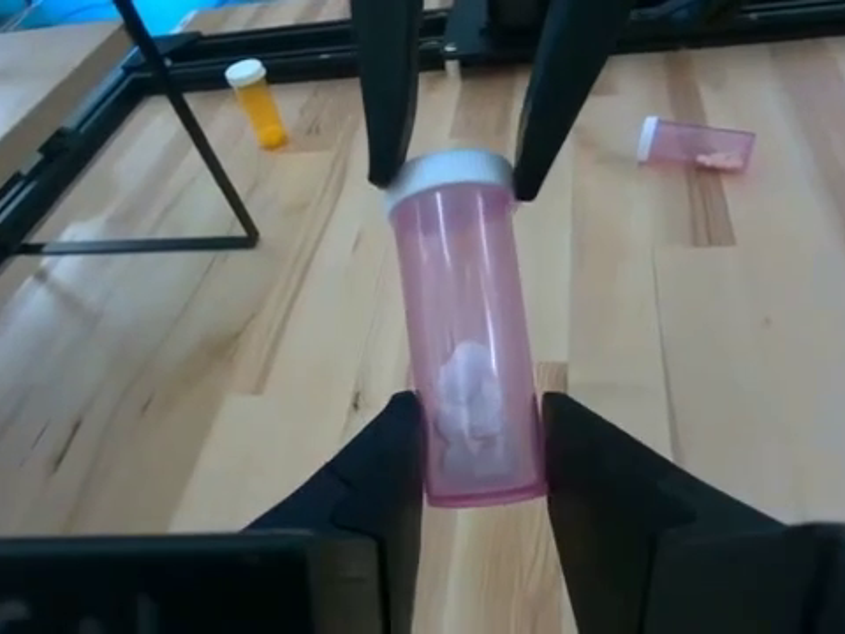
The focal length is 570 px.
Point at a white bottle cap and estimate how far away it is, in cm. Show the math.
Location: (451, 166)
Endpoints: (386, 189), (508, 162)
Span in the image = √((508 - 386)² + (189 - 162)²) = 125 px
Real span ≈ 2.3 cm
Distance = focal length × real span / span in the image = 570 × 2.3 / 125 = 10.5 cm
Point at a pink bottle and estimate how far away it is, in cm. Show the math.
Location: (451, 203)
Endpoints: (444, 151), (492, 502)
Span in the image = √((492 - 444)² + (502 - 151)²) = 354 px
Real span ≈ 6.2 cm
Distance = focal length × real span / span in the image = 570 × 6.2 / 354 = 10.0 cm
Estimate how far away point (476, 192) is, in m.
0.103
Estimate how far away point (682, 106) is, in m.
0.392
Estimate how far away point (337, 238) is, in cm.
36.6
